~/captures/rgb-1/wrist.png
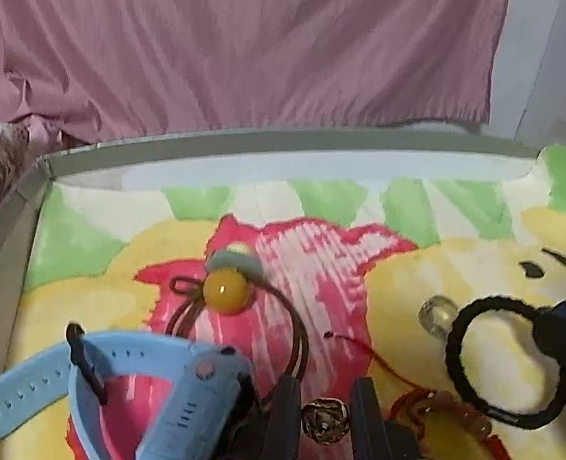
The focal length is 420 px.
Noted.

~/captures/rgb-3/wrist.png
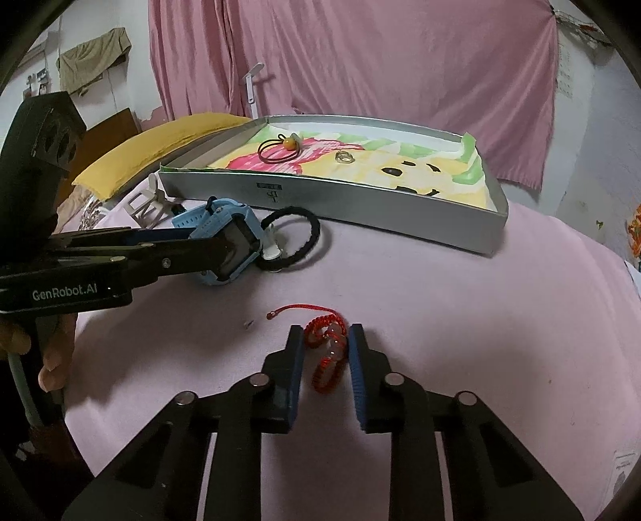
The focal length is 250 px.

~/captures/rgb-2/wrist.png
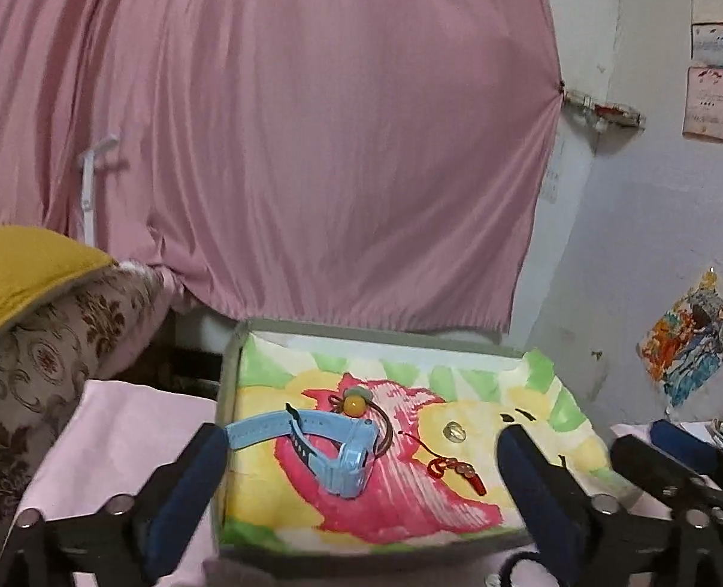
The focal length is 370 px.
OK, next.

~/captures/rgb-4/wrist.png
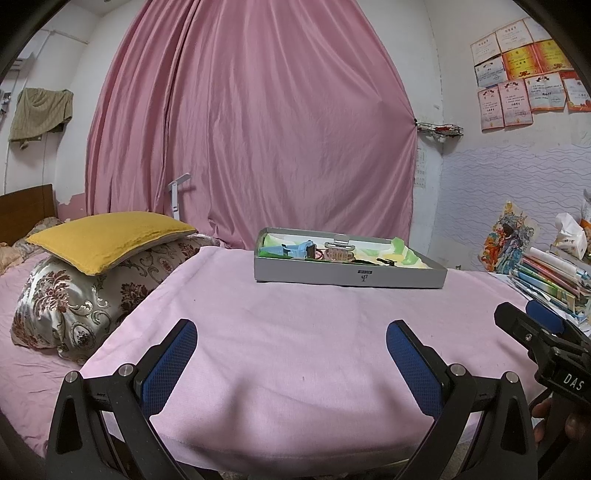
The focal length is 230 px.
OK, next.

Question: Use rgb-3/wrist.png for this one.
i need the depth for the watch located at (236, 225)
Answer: The z-distance from the camera to the watch located at (236, 225) is 15 centimeters.

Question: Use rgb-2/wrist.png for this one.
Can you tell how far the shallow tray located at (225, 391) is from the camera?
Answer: Along the camera's viewing axis, the shallow tray located at (225, 391) is 25 centimeters out.

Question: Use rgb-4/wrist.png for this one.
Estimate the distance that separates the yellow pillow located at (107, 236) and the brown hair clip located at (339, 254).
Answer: The distance of the yellow pillow located at (107, 236) from the brown hair clip located at (339, 254) is about 58 centimeters.

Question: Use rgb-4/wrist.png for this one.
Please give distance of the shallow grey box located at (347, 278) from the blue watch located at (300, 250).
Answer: Between the shallow grey box located at (347, 278) and the blue watch located at (300, 250), the distance is 9 centimeters.

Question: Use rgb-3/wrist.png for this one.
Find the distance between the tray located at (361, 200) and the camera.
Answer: The z-distance from the camera to the tray located at (361, 200) is 16 centimeters.

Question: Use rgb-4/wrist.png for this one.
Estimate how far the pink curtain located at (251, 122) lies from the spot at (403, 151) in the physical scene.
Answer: distance from the spot at (403, 151) to the pink curtain located at (251, 122) is roughly 96 centimeters

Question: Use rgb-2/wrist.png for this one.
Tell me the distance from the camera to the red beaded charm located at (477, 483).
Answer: Judging by eye, the red beaded charm located at (477, 483) is 24 centimeters from the camera.

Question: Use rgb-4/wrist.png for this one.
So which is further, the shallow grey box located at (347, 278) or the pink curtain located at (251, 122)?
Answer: Of the shallow grey box located at (347, 278) and the pink curtain located at (251, 122), the one sitting further away is the pink curtain.

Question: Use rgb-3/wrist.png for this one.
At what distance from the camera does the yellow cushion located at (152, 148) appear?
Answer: The camera's distance to the yellow cushion located at (152, 148) comes out to 50 centimeters.

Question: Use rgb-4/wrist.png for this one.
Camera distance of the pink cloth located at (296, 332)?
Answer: The pink cloth located at (296, 332) lies at roughly 23 centimeters from the camera.

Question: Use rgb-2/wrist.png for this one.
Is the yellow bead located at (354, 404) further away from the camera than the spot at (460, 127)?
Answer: no

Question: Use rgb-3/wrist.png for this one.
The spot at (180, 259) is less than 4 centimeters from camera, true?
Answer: no

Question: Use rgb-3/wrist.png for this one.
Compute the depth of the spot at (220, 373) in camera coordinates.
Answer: The spot at (220, 373) is at a depth of 12 centimeters.

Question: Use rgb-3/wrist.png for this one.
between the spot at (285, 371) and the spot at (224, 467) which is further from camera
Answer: Given the spot at (285, 371) and the spot at (224, 467), the farther one from the lens is the spot at (285, 371).

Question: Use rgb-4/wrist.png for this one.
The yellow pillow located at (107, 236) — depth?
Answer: The yellow pillow located at (107, 236) lies at roughly 45 centimeters from the camera.

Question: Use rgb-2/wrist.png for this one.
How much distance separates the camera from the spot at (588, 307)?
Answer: Relative to the camera, the spot at (588, 307) sits at a depth of 115 centimeters.

